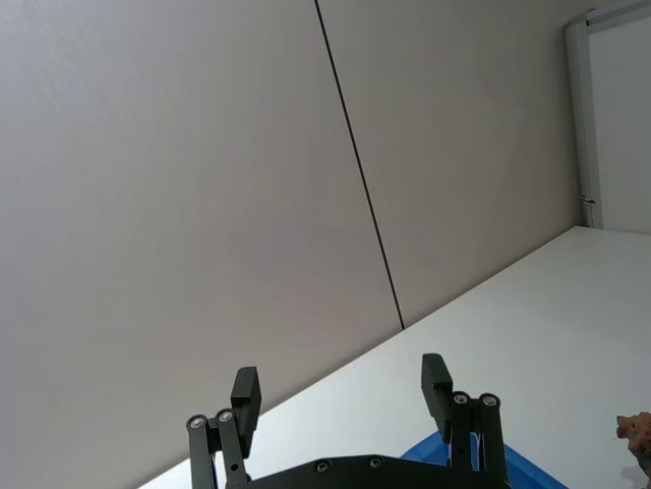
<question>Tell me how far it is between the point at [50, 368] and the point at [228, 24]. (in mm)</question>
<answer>~405 millimeters</answer>
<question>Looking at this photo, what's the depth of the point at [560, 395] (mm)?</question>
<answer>~411 millimeters</answer>
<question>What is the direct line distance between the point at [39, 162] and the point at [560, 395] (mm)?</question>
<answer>~566 millimeters</answer>
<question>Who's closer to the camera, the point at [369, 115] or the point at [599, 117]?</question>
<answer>the point at [369, 115]</answer>
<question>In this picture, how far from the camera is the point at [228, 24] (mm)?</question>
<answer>~436 millimeters</answer>
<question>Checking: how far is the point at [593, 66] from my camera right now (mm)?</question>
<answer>~646 millimeters</answer>
